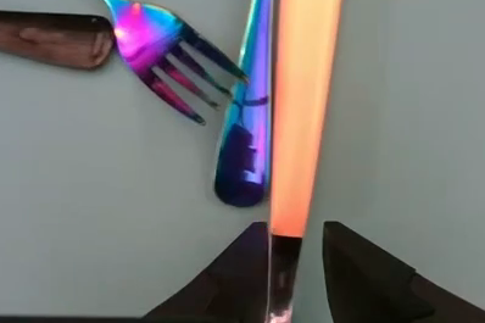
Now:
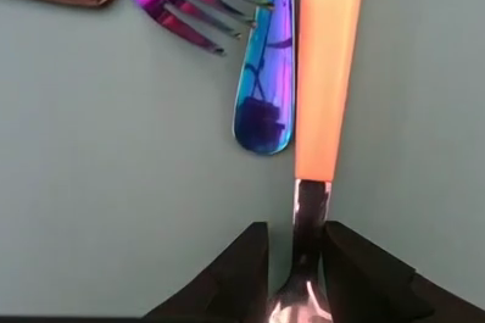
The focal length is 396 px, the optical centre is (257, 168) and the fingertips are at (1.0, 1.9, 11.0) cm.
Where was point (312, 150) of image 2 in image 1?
[286, 201]
